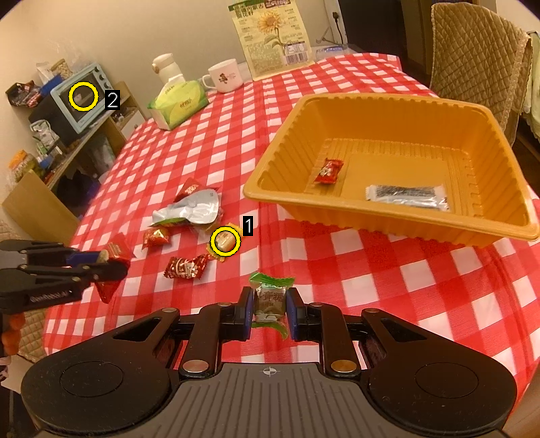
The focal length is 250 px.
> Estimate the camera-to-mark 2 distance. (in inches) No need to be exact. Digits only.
36
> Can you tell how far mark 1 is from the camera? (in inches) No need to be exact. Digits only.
11
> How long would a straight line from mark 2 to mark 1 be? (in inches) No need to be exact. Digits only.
54
